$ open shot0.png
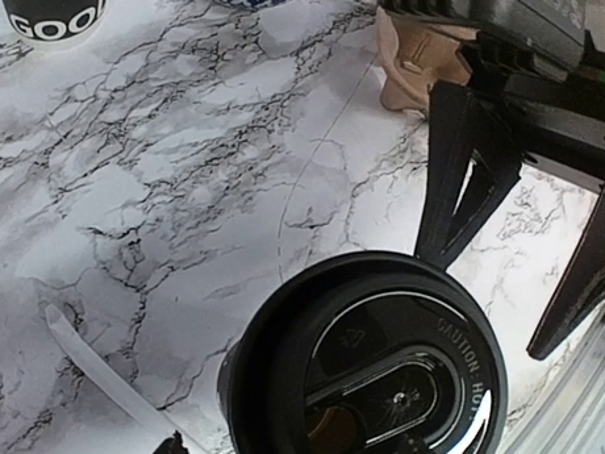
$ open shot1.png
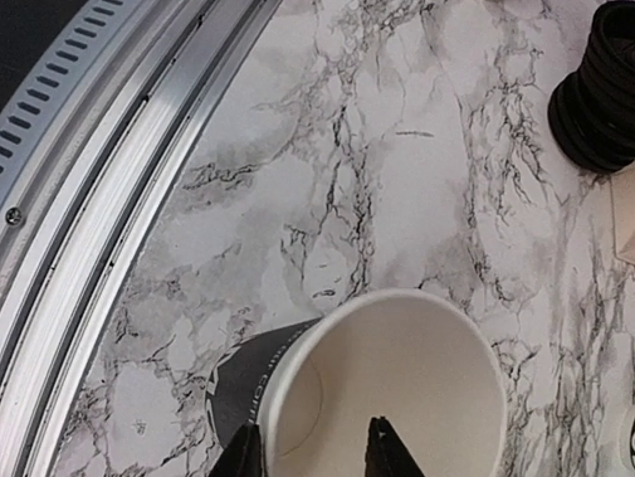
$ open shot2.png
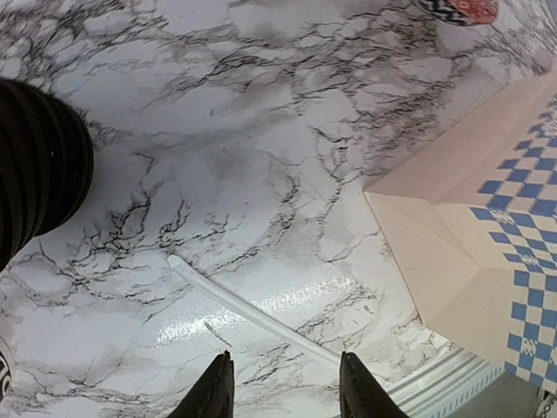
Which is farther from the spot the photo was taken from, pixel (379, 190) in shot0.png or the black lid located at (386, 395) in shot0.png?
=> pixel (379, 190) in shot0.png
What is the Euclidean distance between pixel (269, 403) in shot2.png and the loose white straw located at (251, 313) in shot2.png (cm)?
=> 9.1 cm
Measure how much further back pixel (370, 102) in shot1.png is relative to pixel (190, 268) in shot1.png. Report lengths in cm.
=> 5.6 cm
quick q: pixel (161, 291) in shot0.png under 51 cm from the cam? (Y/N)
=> Y
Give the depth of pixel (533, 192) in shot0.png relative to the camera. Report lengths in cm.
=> 34.7 cm
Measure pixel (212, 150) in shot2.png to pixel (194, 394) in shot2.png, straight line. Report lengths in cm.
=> 15.7 cm
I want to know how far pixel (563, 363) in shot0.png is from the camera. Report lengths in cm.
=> 30.6 cm
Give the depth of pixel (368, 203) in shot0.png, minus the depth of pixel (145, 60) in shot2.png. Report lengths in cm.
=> 10.7 cm
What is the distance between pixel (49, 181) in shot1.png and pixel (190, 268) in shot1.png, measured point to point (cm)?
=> 9.7 cm
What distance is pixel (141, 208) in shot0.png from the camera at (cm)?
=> 22.8 cm
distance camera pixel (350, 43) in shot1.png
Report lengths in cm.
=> 28.6 cm
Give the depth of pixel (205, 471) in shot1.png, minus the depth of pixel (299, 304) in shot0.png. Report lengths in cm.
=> 7.6 cm
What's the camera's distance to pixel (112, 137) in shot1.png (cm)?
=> 22.8 cm
